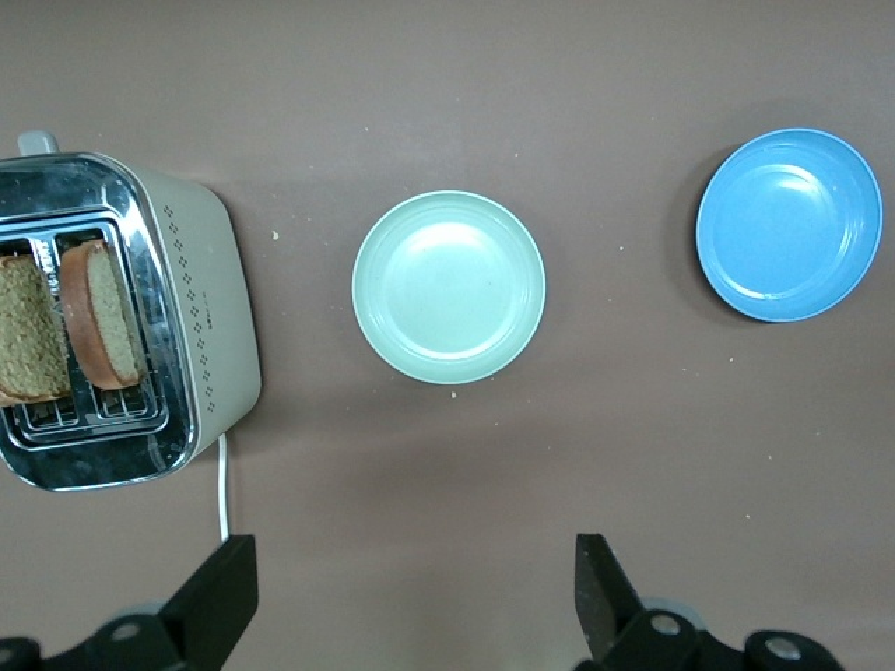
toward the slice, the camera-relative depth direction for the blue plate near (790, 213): closer
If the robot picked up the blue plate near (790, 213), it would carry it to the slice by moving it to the left in the frame.
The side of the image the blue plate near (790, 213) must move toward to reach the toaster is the left.
